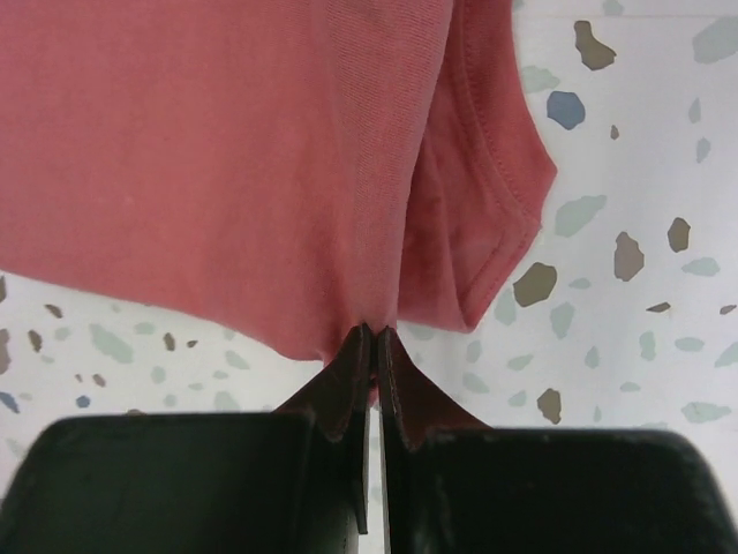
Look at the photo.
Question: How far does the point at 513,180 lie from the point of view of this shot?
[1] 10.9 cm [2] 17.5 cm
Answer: [2]

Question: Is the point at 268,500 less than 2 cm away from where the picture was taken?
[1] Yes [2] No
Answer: [2]

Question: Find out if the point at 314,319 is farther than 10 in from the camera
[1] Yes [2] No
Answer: [2]

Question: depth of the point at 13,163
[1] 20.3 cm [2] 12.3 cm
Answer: [1]

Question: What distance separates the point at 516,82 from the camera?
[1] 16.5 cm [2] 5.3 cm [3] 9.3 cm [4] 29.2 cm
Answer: [1]

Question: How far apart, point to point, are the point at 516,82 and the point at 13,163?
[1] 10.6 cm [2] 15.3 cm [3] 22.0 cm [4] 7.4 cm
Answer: [3]

